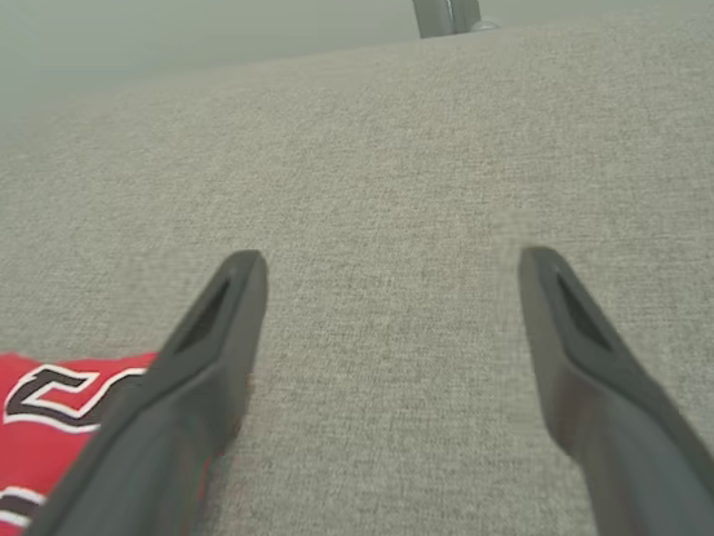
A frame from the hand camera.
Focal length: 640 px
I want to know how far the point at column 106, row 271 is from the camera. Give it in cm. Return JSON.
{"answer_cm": 28.3}
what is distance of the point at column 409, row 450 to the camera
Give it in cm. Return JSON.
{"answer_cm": 18.6}
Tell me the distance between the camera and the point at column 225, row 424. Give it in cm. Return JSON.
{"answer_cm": 8.8}
